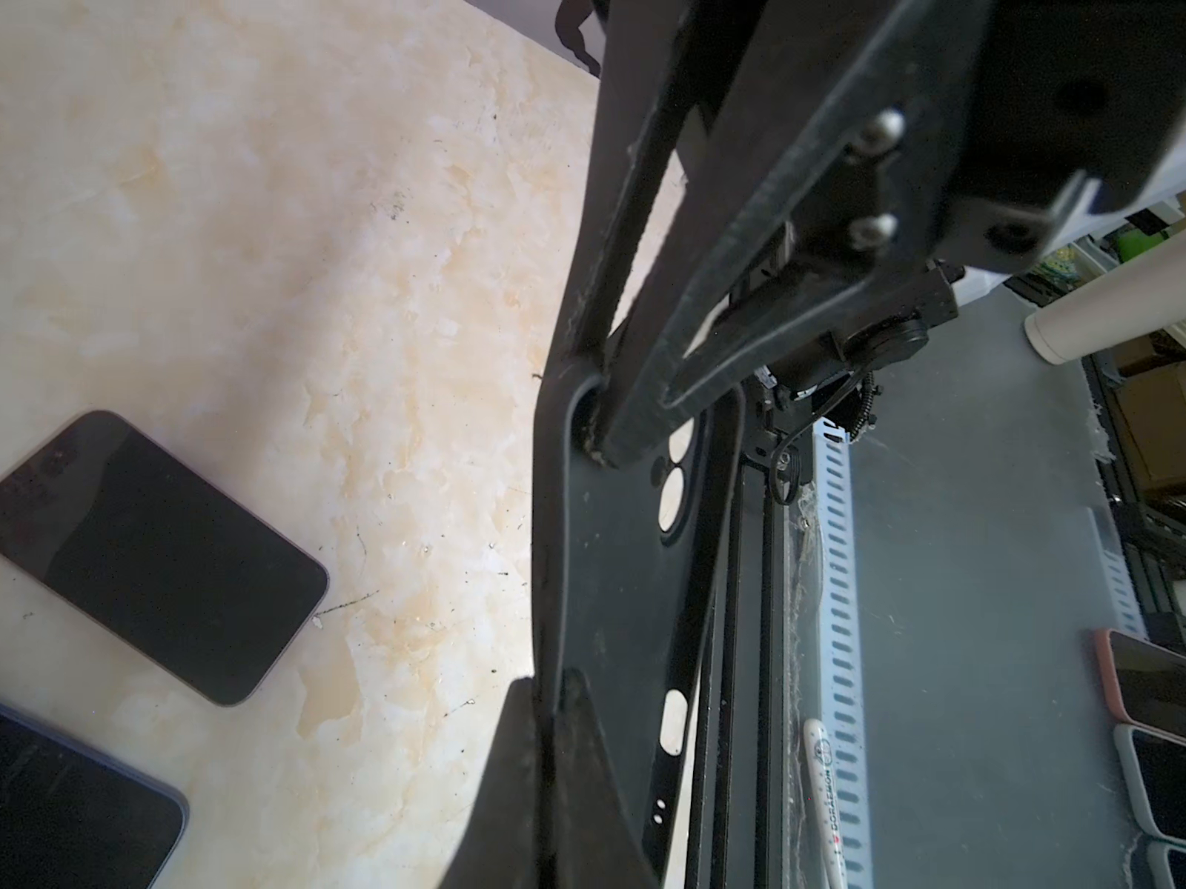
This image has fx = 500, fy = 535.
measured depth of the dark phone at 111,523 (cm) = 23.8
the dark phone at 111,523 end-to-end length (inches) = 5.7
